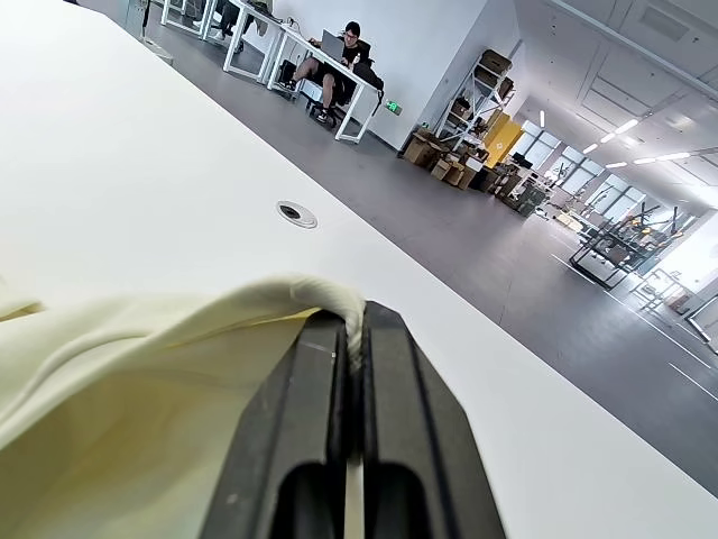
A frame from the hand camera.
1. how far between the point at (329, 290) and the point at (220, 117)
Answer in cm.
64.6
2. how far between the point at (416, 271) and the point at (71, 509)
Answer in cm.
45.0
3. how far between the point at (392, 337) and the point at (26, 399)
Answer in cm.
13.1
4. Checking: how far is the point at (329, 290) from my camera right now? Answer in cm.
8.4
5. What's the distance from my viewpoint to the point at (71, 509)? Answer in cm.
13.4
6. Is the point at (601, 426) less than 90 centimeters from the camera?
Yes.
7. So how far away from us is the point at (220, 117) in this picture? Answer in cm.
60.3
8. Compared to the point at (392, 337), how much farther from the lens is the point at (26, 399)? Answer in cm.
4.1
